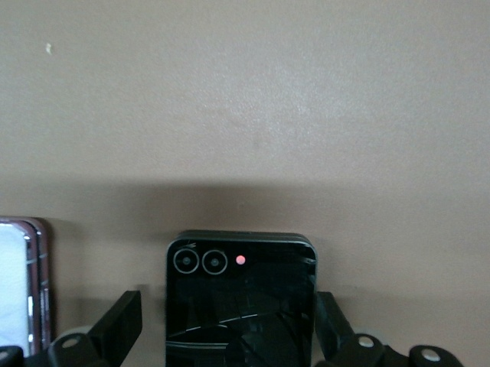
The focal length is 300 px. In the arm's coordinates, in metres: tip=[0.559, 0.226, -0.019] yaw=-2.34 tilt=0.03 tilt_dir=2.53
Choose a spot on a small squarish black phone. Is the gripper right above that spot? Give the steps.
Small squarish black phone: pixel (241, 298)
Spot straight below the gripper: (228, 298)
Error right in the picture: about 0.007 m
Error up in the picture: about 0.013 m
Picture right, in the arm's axes = (cos(yaw), sin(yaw)) = (cos(-2.34), sin(-2.34)) = (-0.696, -0.718)
Picture up, in the arm's axes = (-sin(yaw), cos(yaw)) = (0.718, -0.696)
Move = error right * picture right + error up * picture up = 0.007 * (-0.696, -0.718) + 0.013 * (0.718, -0.696) = (0.004, -0.014) m
Goal = tip + move = (0.559, 0.226) + (0.004, -0.014) = (0.563, 0.212) m
Distance to move = sqrt(0.004^2 + (-0.014)^2) = 0.015 m
Lined up (within 0.02 m)? 0.015 < 0.02, so yes
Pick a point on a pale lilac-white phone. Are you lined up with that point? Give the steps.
Pale lilac-white phone: pixel (19, 283)
Spot straight below the gripper: (228, 298)
Error right in the picture: about -0.093 m
Error up in the picture: about 0.024 m
Picture right, in the arm's axes = (cos(yaw), sin(yaw)) = (cos(-2.34), sin(-2.34)) = (-0.696, -0.718)
Picture up, in the arm's axes = (-sin(yaw), cos(yaw)) = (0.718, -0.696)
Move = error right * picture right + error up * picture up = -0.093 * (-0.696, -0.718) + 0.024 * (0.718, -0.696) = (0.082, 0.050) m
Goal = tip + move = (0.559, 0.226) + (0.082, 0.050) = (0.641, 0.276) m
Distance to move = sqrt(0.082^2 + 0.050^2) = 0.096 m
Lined up (within 0.02 m)? 0.096 >= 0.02, so no
